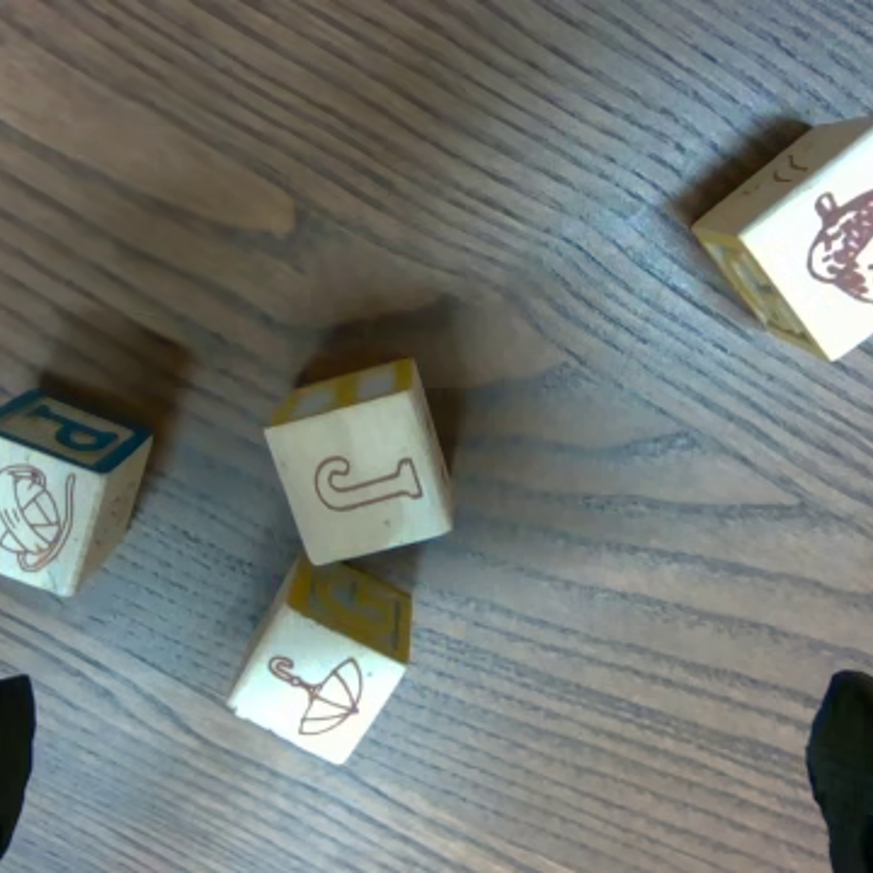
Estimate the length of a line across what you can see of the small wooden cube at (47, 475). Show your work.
Physical span ~ 3.8 cm
Endpoints: (12, 576), (72, 407)
Apparent span = sqrt((72 - 12)**2 + (576 - 407)**2) = 179 px
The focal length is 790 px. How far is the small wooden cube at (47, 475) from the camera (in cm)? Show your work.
Distance from the camera = focal length * physical span / apparent span = 790 * 3.8 / 179 = 16.8 cm
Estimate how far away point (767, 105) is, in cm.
15.6
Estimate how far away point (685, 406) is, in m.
0.176
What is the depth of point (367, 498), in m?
0.154
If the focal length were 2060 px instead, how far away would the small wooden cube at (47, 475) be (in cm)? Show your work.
Distance from the camera = focal length * physical span / apparent span = 2060 * 3.8 / 179 = 43.7 cm
